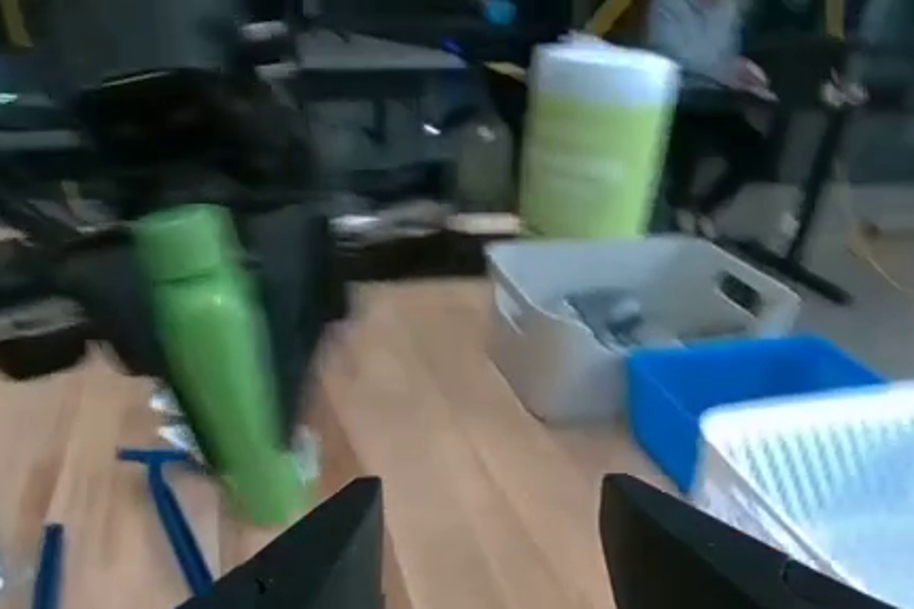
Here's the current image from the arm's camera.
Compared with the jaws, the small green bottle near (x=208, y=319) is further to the left in the image.
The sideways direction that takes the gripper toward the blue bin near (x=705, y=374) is right.
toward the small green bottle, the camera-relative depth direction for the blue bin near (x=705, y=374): closer
